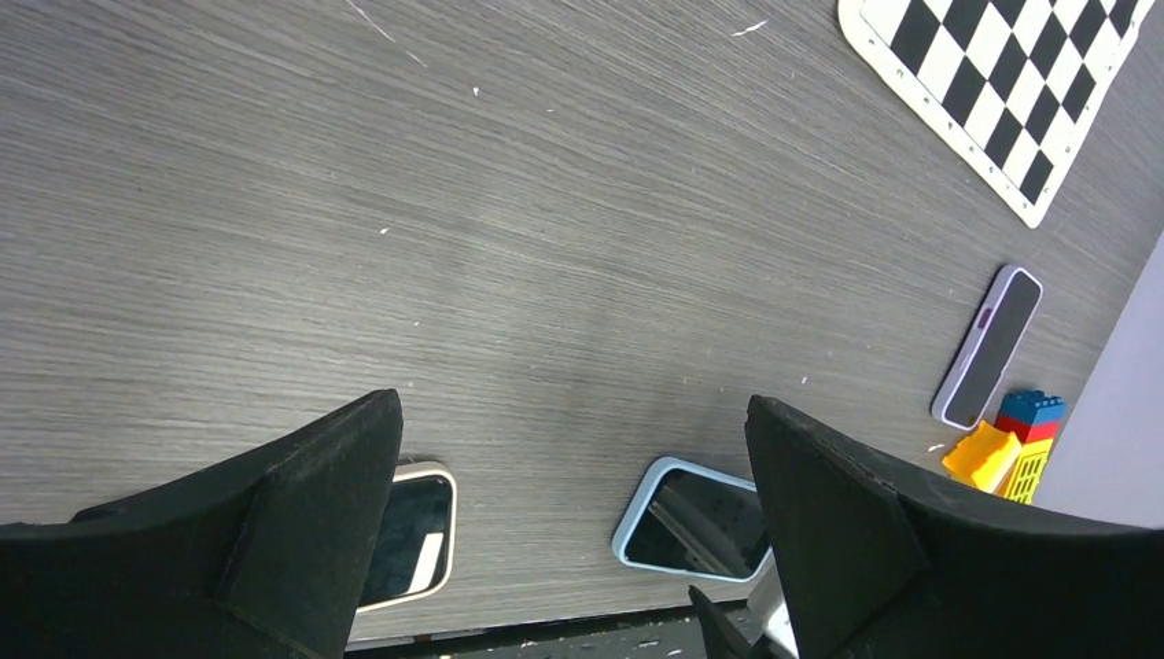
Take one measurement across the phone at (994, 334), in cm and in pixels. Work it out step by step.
Physical size: about 15.3 cm
Endpoints: (949, 425), (1026, 271)
Size in the image = sqrt((1026 - 949)^2 + (425 - 271)^2) = 172 px
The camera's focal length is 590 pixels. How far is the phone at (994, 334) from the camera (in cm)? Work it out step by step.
Depth = focal length * physical size / size in the image = 590 * 15.3 / 172 = 52.5 cm
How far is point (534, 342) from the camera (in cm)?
31.2
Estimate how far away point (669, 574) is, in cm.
42.7
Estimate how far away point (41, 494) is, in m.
0.226
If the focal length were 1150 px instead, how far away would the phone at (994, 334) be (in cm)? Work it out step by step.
Depth = focal length * physical size / size in the image = 1150 * 15.3 / 172 = 102.3 cm
